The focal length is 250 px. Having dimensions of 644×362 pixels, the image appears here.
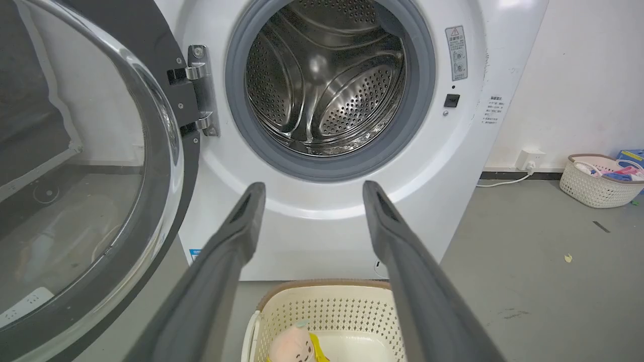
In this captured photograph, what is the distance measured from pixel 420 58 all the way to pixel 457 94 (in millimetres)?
93

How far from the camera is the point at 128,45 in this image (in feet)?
0.802

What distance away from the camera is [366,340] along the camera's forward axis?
1.679 feet

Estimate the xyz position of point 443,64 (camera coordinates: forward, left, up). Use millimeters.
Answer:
(376, -197, 177)

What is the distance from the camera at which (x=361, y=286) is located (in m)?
0.474

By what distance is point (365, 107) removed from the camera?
2.495ft

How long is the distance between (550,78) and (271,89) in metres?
1.050

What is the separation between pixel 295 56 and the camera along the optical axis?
2.275 ft

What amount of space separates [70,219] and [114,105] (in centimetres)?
13.1

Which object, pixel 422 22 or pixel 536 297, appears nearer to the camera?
pixel 422 22

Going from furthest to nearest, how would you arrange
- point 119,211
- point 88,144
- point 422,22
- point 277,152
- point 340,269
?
point 340,269
point 277,152
point 422,22
point 119,211
point 88,144

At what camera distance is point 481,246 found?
76.6 centimetres

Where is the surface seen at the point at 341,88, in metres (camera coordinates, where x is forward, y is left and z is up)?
(0.755, -0.074, 0.272)

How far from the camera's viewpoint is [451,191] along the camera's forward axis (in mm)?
480

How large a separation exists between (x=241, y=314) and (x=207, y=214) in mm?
252

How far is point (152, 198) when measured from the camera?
28.5cm

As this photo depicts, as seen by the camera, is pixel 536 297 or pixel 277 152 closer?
pixel 277 152

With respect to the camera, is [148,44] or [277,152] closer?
[148,44]

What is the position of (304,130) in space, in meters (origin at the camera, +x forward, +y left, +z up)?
(0.815, 0.043, 0.153)

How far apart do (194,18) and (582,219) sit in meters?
1.349

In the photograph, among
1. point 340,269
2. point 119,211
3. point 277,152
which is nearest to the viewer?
point 119,211

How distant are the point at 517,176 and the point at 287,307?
118.4 cm

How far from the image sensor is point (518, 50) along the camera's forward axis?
35.0cm
